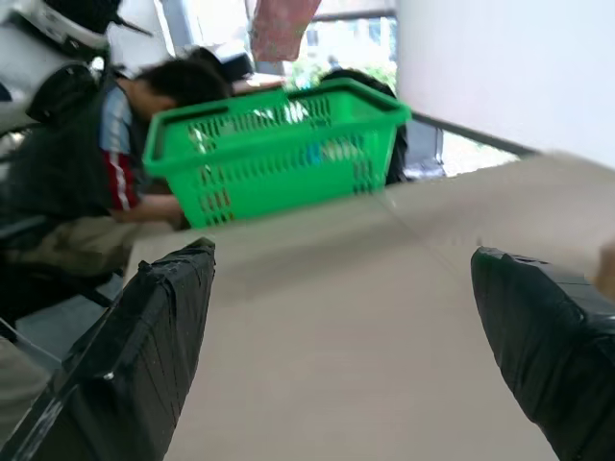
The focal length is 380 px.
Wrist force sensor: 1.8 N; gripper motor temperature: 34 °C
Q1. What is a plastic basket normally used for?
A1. Carrying

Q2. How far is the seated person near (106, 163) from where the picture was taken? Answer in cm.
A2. 93.4

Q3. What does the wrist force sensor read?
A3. 1.8 N

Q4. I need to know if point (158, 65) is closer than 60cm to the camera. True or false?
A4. false

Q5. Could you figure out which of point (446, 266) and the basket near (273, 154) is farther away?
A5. basket near (273, 154)

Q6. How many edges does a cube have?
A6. Twelve edges

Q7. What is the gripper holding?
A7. Nothing

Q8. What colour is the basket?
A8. Green

